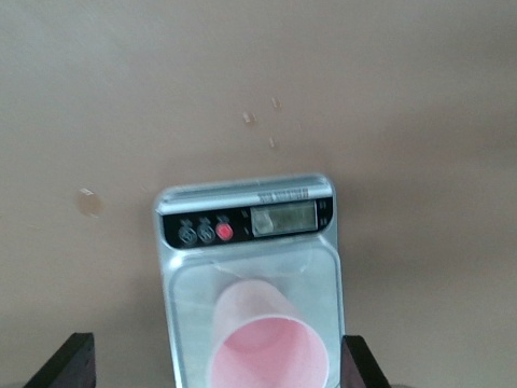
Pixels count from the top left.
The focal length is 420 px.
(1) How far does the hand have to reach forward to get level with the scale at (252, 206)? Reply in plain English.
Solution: Projected onto the approach axis, the distance from the fingertips to the scale at (252, 206) comes to 0.180 meters.
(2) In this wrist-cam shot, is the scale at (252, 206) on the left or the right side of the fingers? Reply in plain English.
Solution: To reach the scale at (252, 206), the hand has to go right.
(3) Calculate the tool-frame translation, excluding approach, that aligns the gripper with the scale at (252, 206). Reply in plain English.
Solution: To center the scale at (252, 206) on the tool axis, the gripper moves 0.016 meters right and 0.031 meters up.
